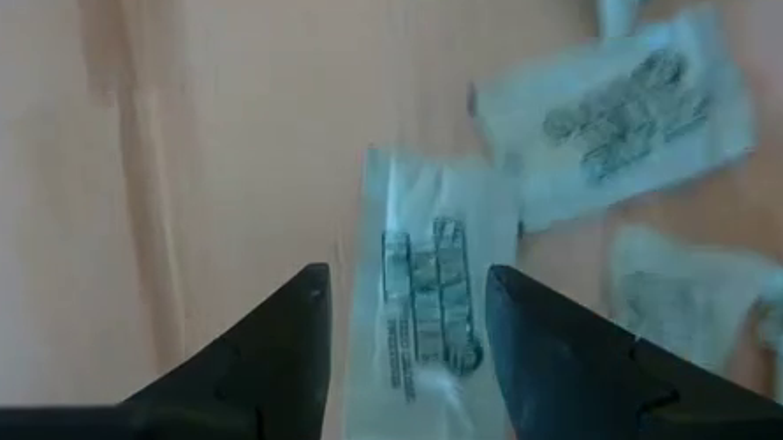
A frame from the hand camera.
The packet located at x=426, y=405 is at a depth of 0.119 m.
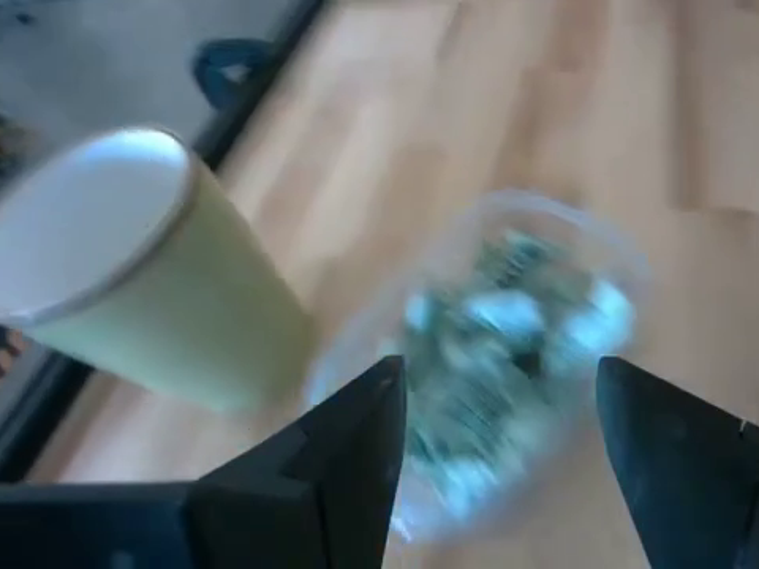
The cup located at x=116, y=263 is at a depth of 0.170 m.
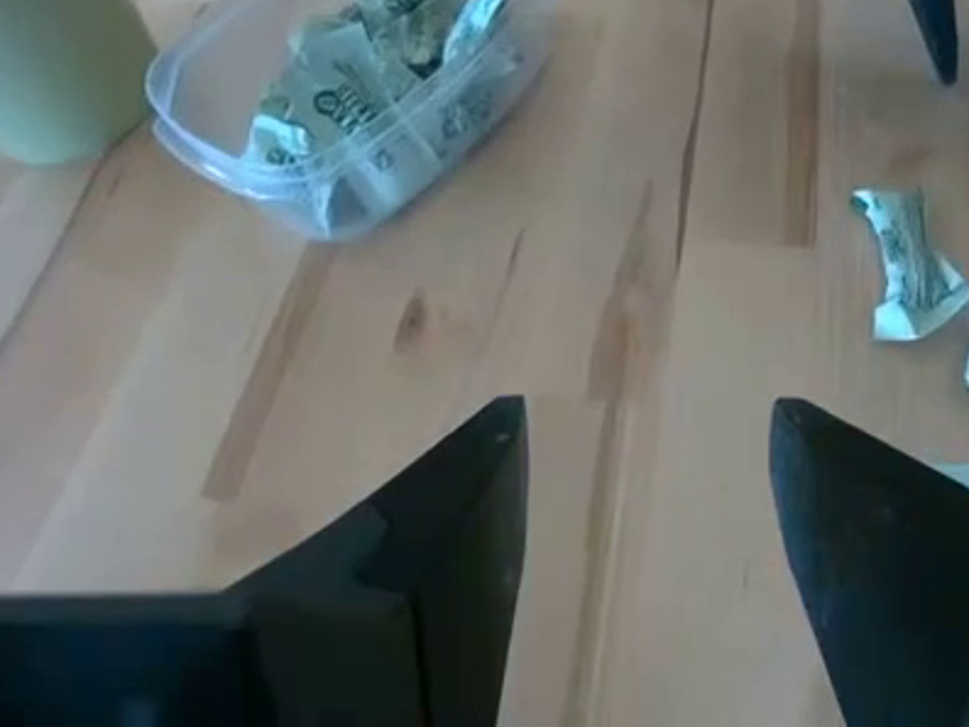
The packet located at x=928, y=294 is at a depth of 0.237 m.
